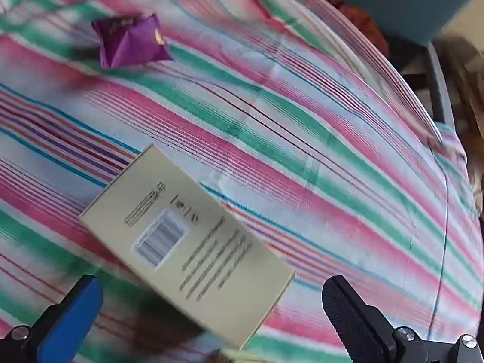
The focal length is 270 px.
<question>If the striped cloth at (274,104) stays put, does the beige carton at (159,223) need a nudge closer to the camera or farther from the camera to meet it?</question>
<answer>Farther</answer>
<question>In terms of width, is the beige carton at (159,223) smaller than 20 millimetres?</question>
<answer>No</answer>
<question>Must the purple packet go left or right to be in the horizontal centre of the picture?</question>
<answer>Right</answer>
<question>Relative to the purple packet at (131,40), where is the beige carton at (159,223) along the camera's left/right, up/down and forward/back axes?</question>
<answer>Right by 33 millimetres, down by 120 millimetres, back by 40 millimetres</answer>
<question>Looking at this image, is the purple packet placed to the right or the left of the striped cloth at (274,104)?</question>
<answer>Left</answer>
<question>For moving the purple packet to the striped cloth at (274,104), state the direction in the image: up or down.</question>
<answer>Down</answer>
